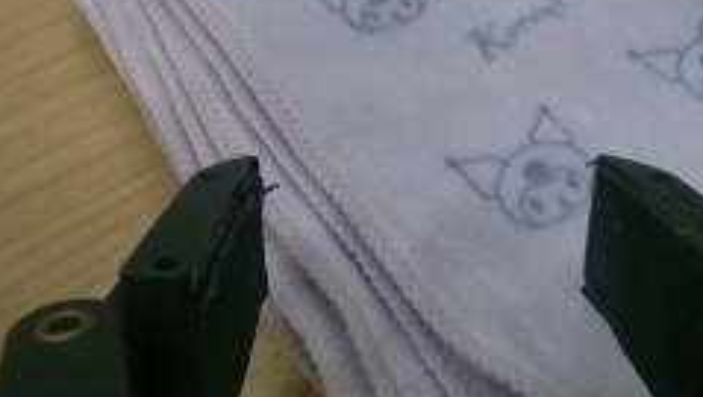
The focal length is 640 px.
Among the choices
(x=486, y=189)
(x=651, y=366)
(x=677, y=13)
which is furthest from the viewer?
(x=677, y=13)

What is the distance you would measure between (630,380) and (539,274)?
2.8 centimetres

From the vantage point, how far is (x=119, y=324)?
0.218ft

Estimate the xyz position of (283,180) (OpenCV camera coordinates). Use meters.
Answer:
(-0.014, -0.004, 0.129)

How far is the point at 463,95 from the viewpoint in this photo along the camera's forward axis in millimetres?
138

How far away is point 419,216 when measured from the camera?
0.401 ft

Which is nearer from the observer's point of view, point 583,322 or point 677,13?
point 583,322

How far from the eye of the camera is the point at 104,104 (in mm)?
166

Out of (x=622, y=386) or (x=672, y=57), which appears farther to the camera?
(x=672, y=57)

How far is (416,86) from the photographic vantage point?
13.9 cm

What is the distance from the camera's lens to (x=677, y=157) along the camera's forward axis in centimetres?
13.1

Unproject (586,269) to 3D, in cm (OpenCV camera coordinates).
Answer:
(3.8, 1.1, 10.4)

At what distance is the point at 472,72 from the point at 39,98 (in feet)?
0.367

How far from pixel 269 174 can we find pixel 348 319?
0.115 ft

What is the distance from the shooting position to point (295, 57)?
0.141m

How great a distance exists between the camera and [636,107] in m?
0.136

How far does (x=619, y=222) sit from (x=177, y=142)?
0.309 feet

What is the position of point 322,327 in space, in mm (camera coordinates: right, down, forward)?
(-5, 23, 117)

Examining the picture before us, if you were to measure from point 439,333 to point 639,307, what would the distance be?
0.033m

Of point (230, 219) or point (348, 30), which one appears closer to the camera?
point (230, 219)

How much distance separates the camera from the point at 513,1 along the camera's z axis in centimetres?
15.2

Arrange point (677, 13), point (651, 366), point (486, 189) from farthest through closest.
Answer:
point (677, 13)
point (486, 189)
point (651, 366)
